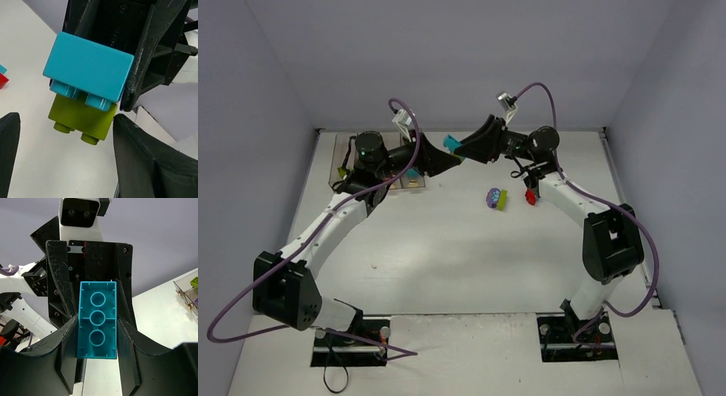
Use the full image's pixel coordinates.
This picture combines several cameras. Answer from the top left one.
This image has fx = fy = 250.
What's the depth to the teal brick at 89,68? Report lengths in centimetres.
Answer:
Approx. 9 centimetres.
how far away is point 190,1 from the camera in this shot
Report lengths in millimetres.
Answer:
Approx. 161 millimetres.
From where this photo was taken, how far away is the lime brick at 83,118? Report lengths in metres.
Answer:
Approx. 0.12 metres.
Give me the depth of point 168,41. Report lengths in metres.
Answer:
Approx. 0.18 metres.
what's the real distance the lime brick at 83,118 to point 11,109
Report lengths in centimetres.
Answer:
Approx. 42 centimetres.
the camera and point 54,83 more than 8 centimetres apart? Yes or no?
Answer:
Yes.
